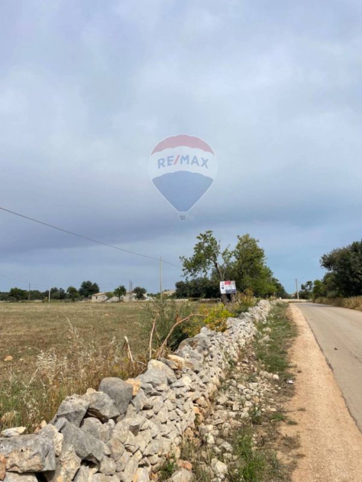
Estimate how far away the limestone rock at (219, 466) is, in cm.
426.6
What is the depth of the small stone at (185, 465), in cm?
429.7
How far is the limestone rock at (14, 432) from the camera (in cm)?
305.3
